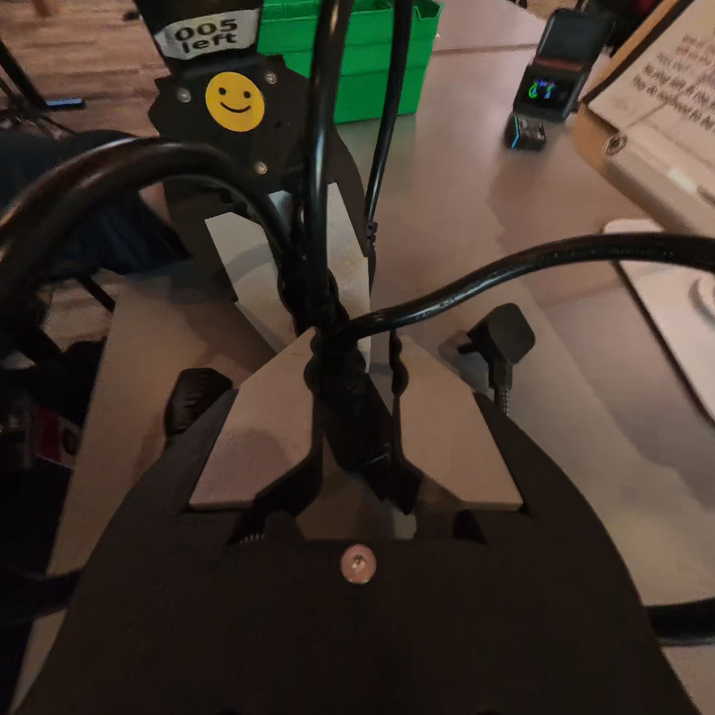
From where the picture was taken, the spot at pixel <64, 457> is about 11.9 inches away.
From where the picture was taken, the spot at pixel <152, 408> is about 7.9 inches away.
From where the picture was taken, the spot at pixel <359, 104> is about 15.4 inches away.
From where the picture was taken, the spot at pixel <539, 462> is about 2.8 inches away.
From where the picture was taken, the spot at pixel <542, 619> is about 1.7 inches away.
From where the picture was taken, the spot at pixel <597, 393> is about 8.1 inches away.
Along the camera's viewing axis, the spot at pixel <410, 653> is 1.6 inches out.
